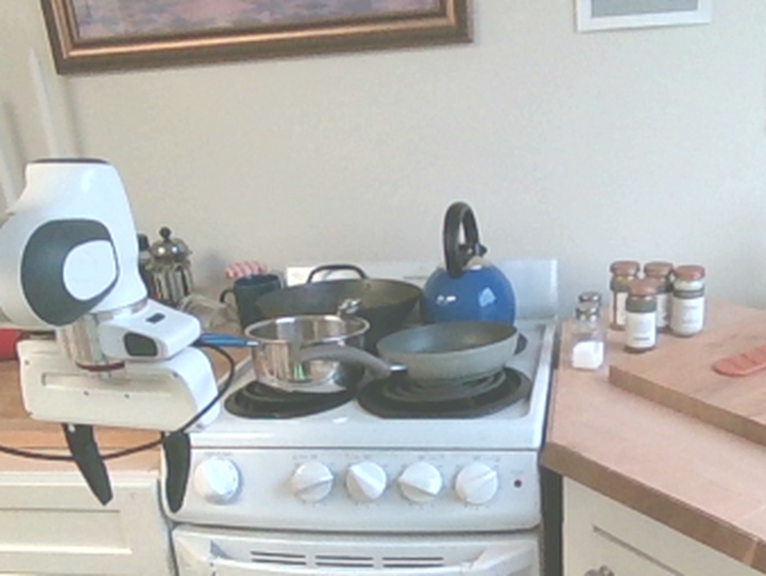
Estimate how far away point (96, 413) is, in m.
0.87
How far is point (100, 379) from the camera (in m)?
0.85
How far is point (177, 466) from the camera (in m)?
0.89
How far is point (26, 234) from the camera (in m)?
0.69
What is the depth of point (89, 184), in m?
0.76
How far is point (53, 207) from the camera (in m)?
0.72
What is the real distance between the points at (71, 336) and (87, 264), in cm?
10.6
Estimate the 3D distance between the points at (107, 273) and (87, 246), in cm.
3.3
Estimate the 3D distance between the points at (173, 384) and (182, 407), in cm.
2.4
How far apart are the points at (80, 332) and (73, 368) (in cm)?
6.7
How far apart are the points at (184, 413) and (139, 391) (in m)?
0.05
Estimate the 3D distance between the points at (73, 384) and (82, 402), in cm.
2.0
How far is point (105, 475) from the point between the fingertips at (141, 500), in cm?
4.7
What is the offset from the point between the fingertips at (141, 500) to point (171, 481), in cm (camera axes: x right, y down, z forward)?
4.2, -2.2, -3.8
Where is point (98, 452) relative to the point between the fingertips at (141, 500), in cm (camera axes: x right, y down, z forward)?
-4.1, -5.0, -1.1
